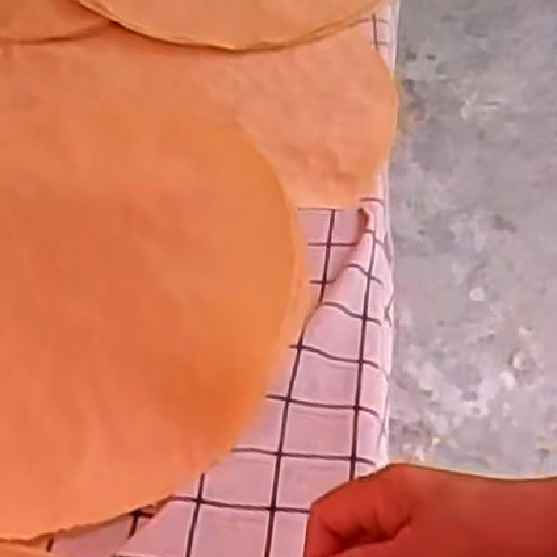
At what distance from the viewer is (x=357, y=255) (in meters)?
0.652

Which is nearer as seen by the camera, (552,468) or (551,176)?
(552,468)

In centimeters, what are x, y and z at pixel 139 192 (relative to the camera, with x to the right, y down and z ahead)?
(-9.5, -5.9, 65.1)

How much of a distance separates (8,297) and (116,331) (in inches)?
3.11

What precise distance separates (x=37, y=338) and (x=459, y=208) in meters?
1.223

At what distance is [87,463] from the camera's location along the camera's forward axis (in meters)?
0.548

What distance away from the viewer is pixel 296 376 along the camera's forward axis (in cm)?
58.6

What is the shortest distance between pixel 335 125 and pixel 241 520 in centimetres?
36.2

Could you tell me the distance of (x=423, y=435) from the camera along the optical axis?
4.763 feet

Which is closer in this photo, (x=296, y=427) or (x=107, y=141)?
(x=296, y=427)

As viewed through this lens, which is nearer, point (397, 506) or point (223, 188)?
point (397, 506)

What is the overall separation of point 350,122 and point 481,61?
127.9cm

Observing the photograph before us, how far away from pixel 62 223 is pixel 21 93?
19.2 cm

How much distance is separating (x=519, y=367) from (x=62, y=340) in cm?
105.8

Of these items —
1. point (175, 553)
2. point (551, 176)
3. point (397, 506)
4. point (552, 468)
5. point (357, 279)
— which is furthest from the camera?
point (551, 176)

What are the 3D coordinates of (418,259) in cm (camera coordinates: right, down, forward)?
(23.6, -3.4, 166.0)

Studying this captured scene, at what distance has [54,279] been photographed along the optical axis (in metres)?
0.624

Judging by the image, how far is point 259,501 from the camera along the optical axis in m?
0.540

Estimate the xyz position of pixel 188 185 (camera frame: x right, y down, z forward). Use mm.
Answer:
(-61, -63, 648)

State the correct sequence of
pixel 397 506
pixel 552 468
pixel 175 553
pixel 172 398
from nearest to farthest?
pixel 397 506 → pixel 175 553 → pixel 172 398 → pixel 552 468

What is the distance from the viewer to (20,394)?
1.897 feet

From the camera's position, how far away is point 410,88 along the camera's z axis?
1.924 meters

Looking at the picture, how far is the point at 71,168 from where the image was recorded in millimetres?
666
